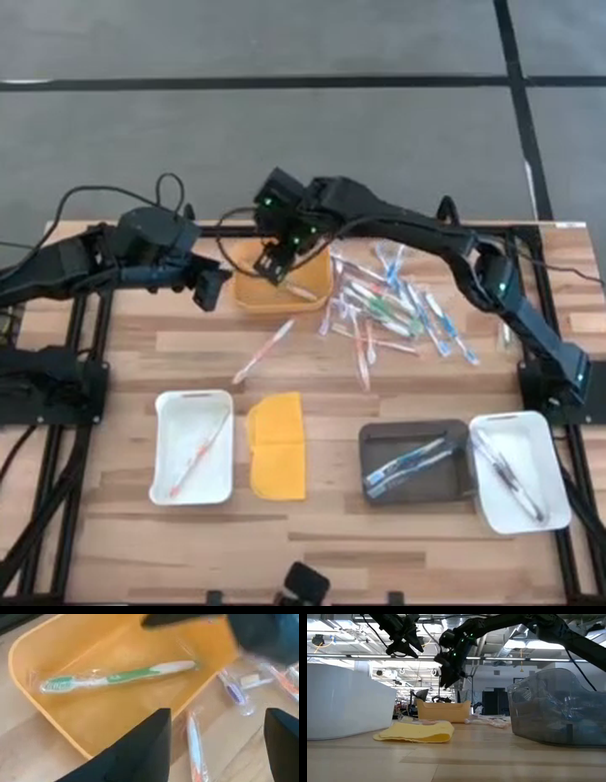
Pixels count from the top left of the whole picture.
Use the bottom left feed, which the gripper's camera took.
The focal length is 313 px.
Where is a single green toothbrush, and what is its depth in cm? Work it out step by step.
Location: (121, 675)
Edge pixels: (39, 687), (193, 667)
Apparent span = √((193 - 39)² + (687 - 667)²) = 155 px
Real span ≈ 17.2 cm
Distance from the camera = focal length · real span / apparent span = 313 · 17.2 / 155 = 34.7 cm
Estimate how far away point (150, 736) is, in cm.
8.0
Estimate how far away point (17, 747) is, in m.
0.292
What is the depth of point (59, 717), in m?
0.315
